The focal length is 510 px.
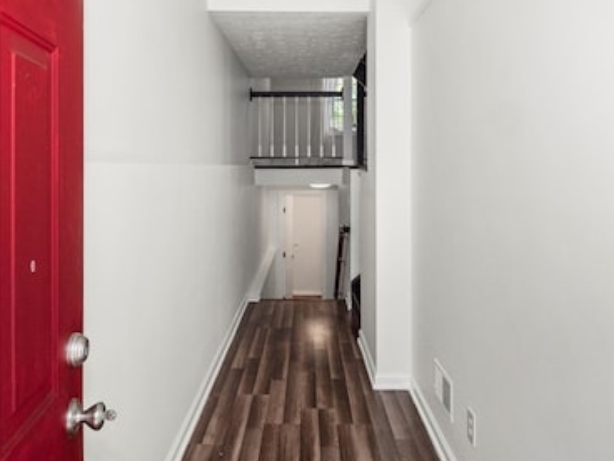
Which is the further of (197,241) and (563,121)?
(197,241)

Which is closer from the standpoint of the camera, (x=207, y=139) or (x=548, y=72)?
(x=548, y=72)

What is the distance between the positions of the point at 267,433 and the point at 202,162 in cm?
152

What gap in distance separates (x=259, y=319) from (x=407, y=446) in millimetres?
2358

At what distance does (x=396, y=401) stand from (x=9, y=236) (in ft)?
8.83

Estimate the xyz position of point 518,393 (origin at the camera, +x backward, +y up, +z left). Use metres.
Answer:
(-1.67, -0.50, -0.66)

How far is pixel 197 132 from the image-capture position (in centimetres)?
289

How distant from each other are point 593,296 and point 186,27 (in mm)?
2241

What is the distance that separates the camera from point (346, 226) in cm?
562

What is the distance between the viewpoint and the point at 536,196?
1.47 metres

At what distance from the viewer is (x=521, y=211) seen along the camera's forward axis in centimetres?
158

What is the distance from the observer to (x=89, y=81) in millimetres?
1364

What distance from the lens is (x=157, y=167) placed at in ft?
6.79

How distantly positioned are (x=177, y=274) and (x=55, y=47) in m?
1.61

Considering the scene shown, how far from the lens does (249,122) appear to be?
580cm

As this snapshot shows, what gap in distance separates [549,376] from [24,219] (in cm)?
135

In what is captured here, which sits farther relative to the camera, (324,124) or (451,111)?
(324,124)

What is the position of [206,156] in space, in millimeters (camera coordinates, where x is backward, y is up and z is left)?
(-3145, 476, 628)

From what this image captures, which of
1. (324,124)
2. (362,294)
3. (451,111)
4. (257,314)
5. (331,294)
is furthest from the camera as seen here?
(331,294)

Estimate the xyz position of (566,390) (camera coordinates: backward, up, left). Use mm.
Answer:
(-1366, -399, -667)

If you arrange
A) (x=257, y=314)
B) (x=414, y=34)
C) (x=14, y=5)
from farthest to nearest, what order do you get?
1. (x=257, y=314)
2. (x=414, y=34)
3. (x=14, y=5)

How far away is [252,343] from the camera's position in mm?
4195

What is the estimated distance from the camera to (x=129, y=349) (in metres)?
1.77
